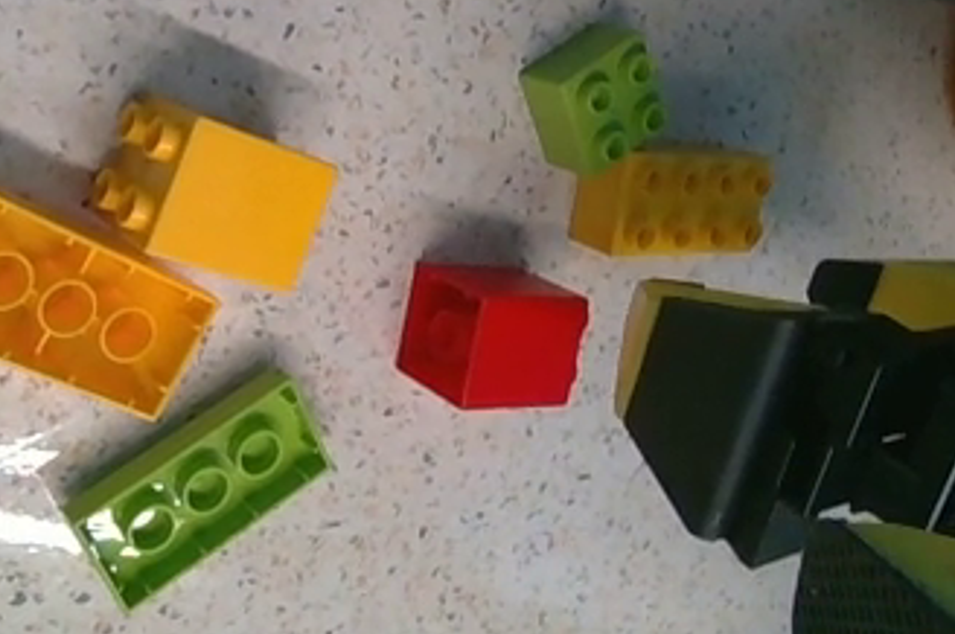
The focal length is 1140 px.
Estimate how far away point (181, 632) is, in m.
0.303
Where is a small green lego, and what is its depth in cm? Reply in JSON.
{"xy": [589, 91], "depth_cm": 30.7}
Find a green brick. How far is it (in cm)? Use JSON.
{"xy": [246, 452], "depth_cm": 29.4}
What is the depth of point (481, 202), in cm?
32.6
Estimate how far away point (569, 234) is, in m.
0.346
